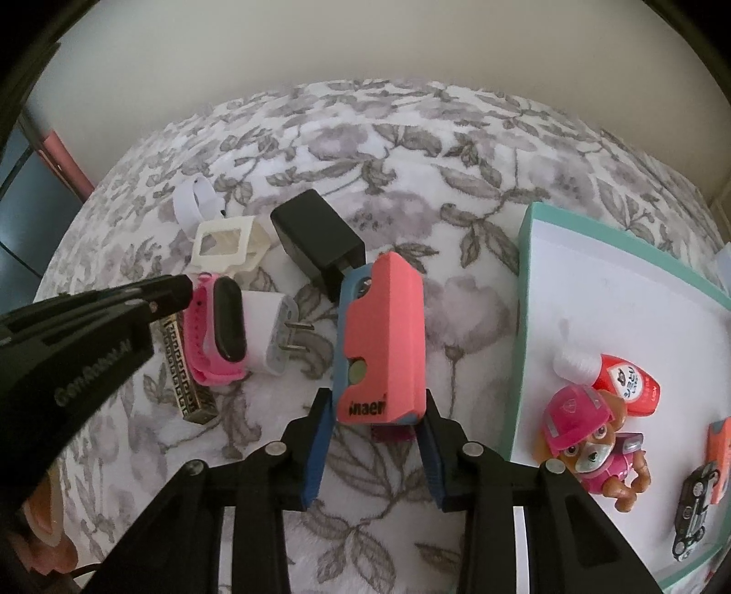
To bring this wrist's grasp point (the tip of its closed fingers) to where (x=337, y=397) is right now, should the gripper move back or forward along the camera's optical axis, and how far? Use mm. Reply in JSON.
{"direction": "back", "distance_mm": 22}

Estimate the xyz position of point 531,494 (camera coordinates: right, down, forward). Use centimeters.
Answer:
(4.6, 5.0, 6.0)

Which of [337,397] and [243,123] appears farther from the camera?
[243,123]

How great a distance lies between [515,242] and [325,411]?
0.15 metres

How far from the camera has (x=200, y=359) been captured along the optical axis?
119mm

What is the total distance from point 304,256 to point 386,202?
83mm

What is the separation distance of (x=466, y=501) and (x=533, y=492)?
2.1 cm

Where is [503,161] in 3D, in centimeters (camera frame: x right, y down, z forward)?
(10.8, -13.1, 18.4)

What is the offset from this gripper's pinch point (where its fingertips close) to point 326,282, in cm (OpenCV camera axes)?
(-2.3, -5.6, 1.0)

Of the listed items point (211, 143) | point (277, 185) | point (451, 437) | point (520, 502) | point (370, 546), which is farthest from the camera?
point (211, 143)

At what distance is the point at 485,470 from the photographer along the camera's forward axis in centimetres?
6.5

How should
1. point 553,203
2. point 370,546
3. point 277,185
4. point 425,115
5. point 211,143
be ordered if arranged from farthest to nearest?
1. point 211,143
2. point 425,115
3. point 277,185
4. point 553,203
5. point 370,546

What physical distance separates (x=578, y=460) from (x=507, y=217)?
0.509 feet

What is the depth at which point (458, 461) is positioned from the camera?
0.07 metres

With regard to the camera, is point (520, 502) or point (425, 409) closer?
point (520, 502)

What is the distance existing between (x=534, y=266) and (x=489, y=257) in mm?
29

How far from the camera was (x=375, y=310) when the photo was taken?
109mm

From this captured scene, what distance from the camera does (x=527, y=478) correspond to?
0.06 meters

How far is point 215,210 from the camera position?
19.8 centimetres

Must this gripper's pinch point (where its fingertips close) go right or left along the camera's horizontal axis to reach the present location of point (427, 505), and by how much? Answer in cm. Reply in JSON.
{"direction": "right", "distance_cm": 2.6}

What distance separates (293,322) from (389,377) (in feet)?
0.26

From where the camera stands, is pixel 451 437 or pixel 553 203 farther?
pixel 553 203

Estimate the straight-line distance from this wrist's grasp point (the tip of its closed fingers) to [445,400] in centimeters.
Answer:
3.5

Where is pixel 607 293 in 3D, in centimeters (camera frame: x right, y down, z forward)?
(15.4, -1.9, 13.4)

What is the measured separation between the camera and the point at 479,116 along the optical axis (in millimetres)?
223

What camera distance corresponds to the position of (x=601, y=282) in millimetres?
137

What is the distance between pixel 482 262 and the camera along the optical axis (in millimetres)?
157
